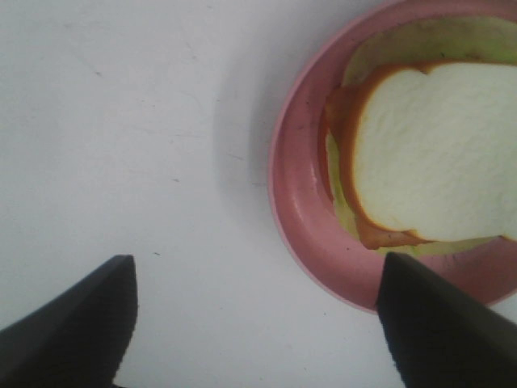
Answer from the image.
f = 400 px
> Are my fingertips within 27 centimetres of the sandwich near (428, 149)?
Yes
